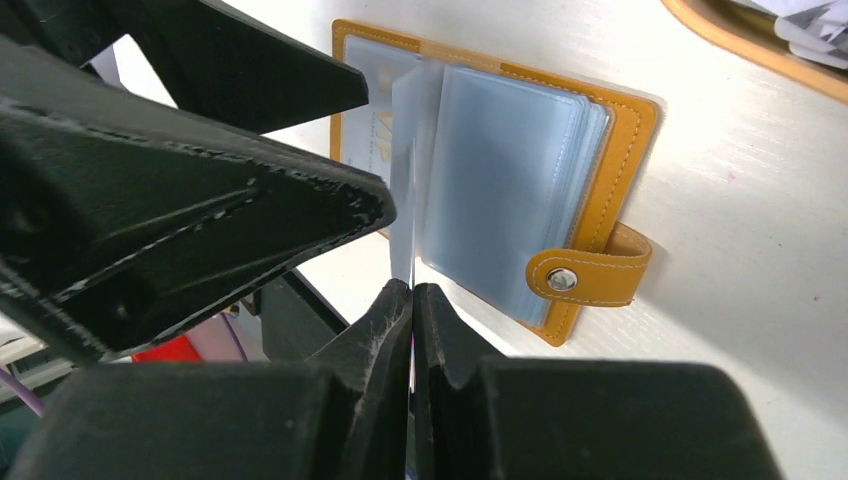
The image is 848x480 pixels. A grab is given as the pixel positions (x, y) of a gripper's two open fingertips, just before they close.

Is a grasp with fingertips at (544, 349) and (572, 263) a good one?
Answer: No

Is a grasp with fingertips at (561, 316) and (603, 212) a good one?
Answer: Yes

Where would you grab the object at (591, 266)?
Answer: [[569, 330], [585, 202]]

